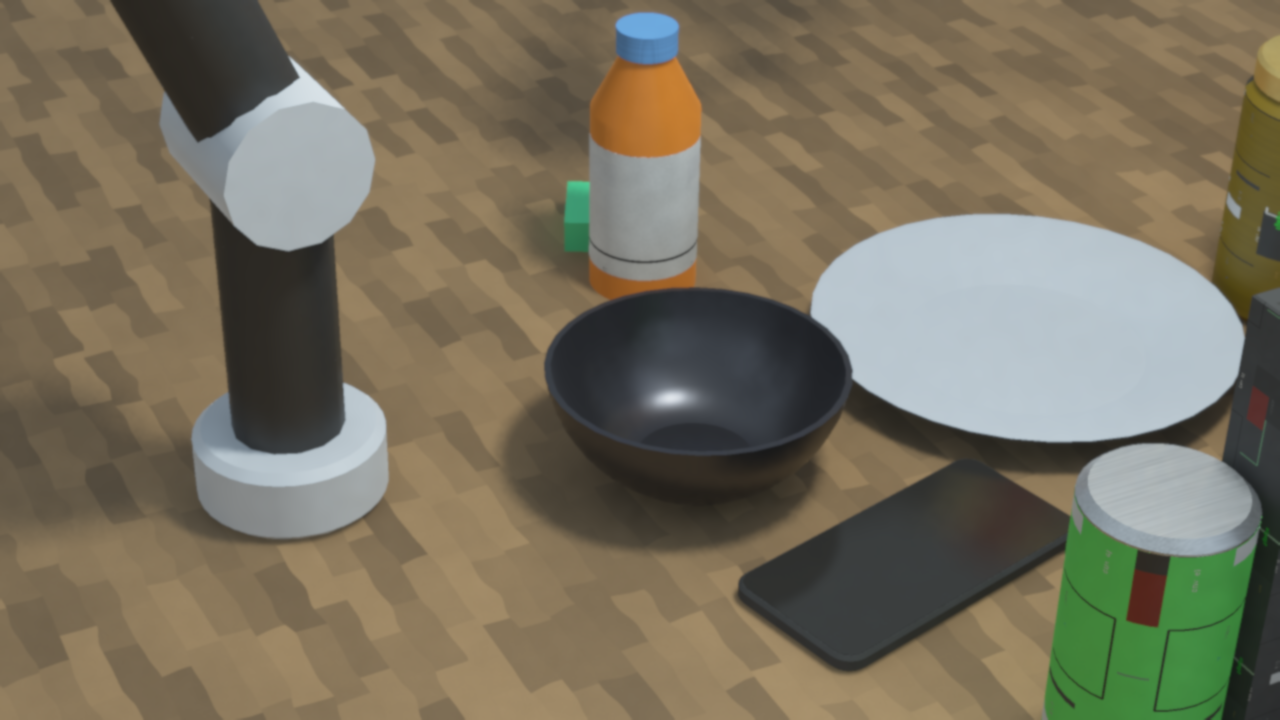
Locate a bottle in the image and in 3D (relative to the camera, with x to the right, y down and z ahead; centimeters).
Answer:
(644,164), at (0.2, -9.5, 112.0)

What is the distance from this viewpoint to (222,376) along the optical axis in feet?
3.621

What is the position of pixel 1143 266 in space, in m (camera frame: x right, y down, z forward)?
(0.255, -0.047, 1.173)

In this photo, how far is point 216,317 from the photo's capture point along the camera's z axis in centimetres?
114.8

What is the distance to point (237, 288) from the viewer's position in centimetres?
94.9

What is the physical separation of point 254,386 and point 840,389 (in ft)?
0.838

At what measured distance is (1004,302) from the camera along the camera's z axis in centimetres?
116.4

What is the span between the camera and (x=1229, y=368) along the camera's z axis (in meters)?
1.088

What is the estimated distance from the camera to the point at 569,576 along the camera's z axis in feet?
3.210

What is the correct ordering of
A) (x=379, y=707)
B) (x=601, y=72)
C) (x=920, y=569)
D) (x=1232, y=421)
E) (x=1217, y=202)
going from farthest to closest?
(x=601, y=72)
(x=1217, y=202)
(x=920, y=569)
(x=379, y=707)
(x=1232, y=421)

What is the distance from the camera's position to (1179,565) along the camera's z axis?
0.806m

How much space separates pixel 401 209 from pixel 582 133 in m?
0.132

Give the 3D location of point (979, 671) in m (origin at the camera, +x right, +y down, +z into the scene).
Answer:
(0.137, 0.125, 0.931)

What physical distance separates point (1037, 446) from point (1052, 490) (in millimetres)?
34

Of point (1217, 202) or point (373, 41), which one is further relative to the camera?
point (373, 41)

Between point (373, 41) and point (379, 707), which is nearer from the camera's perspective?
point (379, 707)

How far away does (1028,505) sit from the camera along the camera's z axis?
101.2 centimetres

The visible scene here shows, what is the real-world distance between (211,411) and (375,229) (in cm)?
23.3

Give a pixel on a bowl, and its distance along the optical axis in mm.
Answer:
(697, 391), 1079 mm
